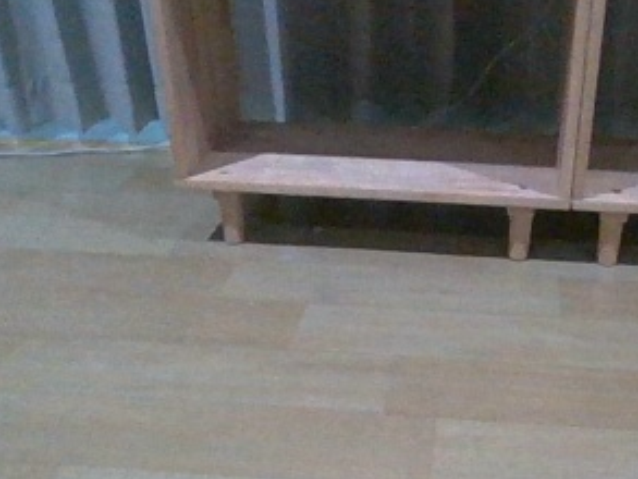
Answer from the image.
Estimate how far from the lens the spot at (549, 266) is. Answer in centimeters. Answer in a sentence. Answer: The range from the camera to the spot at (549, 266) is 128.2 cm.
Checking: how far is the spot at (456, 467) from my camera right now? Answer in centimeters. Answer in a sentence. Answer: The spot at (456, 467) has a depth from the camera of 88.2 cm.
What's the distance to the spot at (462, 323) from the camera position? Answer in centimeters. Answer in a sentence. Answer: Measured from the camera, the spot at (462, 323) is 114.6 cm away.
From where this photo was taken, how far away is the spot at (103, 447)? Answer in centimeters. Answer in a sentence. Answer: Looking through the camera, the spot at (103, 447) is about 93.8 cm away.
